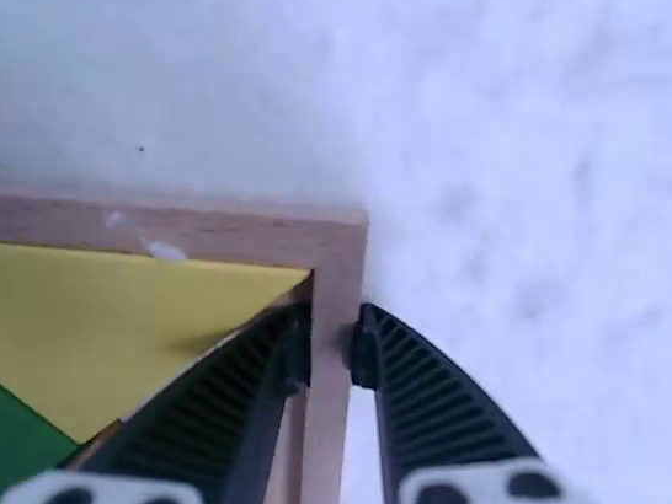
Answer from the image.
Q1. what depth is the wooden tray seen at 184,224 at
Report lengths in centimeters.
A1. 11.1 cm

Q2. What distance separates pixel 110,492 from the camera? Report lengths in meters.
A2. 0.075 m

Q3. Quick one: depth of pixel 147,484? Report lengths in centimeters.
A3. 7.6 cm

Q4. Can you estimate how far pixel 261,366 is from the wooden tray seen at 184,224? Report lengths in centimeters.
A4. 3.2 cm

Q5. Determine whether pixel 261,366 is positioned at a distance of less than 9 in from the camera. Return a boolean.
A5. True

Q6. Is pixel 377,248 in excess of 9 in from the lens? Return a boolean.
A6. False

